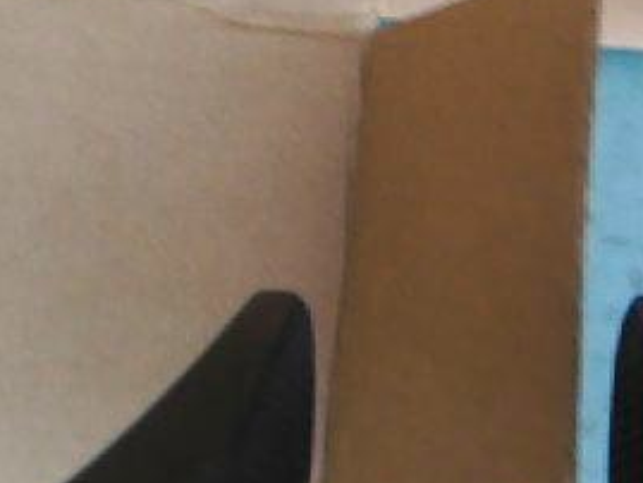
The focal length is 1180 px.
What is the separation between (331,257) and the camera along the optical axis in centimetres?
21.6

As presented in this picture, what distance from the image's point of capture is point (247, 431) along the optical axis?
0.309ft

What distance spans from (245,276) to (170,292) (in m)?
0.013

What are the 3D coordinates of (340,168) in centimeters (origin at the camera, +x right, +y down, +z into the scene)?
(0.3, -1.3, 21.5)

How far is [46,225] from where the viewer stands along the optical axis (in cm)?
21.0

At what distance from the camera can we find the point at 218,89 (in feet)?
0.692

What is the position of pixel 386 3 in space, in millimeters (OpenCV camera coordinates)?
(12, -43, 214)

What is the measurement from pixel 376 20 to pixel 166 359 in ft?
0.231

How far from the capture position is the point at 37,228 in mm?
209

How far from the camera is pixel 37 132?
20.7cm

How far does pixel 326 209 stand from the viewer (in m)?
0.216

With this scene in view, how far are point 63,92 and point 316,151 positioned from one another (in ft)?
0.147

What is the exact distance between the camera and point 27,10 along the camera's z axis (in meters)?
0.205

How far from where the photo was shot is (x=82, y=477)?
8.9 centimetres

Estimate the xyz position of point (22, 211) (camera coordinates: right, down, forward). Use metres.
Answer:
(-0.050, -0.006, 0.209)
